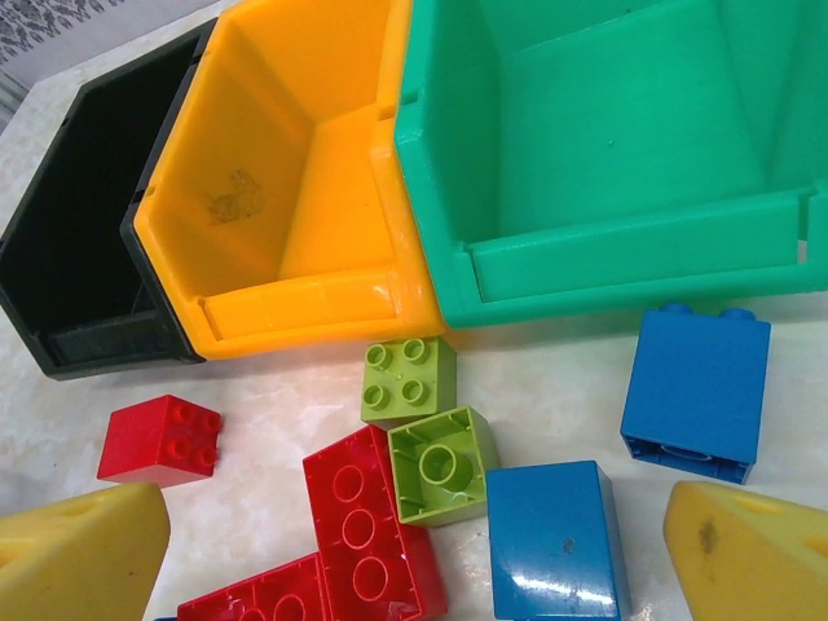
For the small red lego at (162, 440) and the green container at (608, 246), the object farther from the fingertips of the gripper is the small red lego.
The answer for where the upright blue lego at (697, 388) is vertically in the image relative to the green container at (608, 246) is down.
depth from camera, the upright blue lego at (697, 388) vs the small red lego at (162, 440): closer
